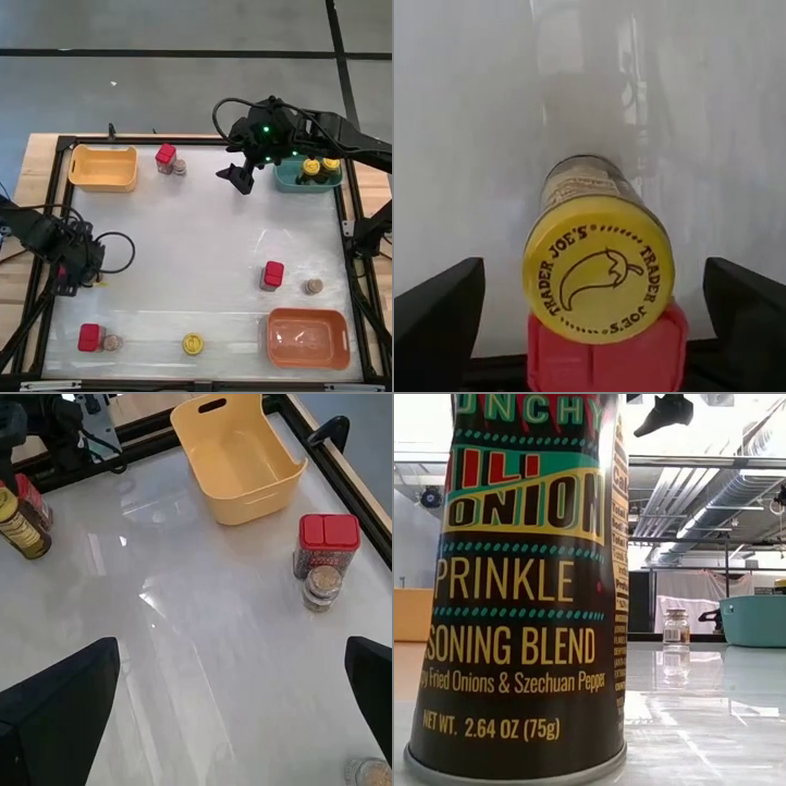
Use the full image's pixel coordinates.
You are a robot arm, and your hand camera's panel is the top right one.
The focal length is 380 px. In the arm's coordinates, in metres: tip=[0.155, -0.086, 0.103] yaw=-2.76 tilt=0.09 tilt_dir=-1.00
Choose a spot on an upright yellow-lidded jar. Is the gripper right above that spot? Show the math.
Upright yellow-lidded jar: pixel (599, 277)
Going straight down, the gripper lands at: (598, 277)
Error right in the image ≈ 0.001 m
Error up in the image ≈ 0.000 m
Image right, in the arm's axes = (cos(yaw), sin(yaw)) = (cos(-2.76), sin(-2.76)) = (-0.928, -0.372)
Image up, in the arm's axes = (-sin(yaw), cos(yaw)) = (0.372, -0.928)
Move = error right * image right + error up * image up = 0.001 * (-0.928, -0.372) + 0.000 * (0.372, -0.928) = (-0.001, 0.000) m
Target = tip + move = (0.155, -0.086) + (-0.001, 0.000) = (0.154, -0.086) m
Length of the move = sqrt((-0.001)^2 + 0.000^2) = 0.001 m
Lined up (within 0.02 m)? 0.001 < 0.02, so yes
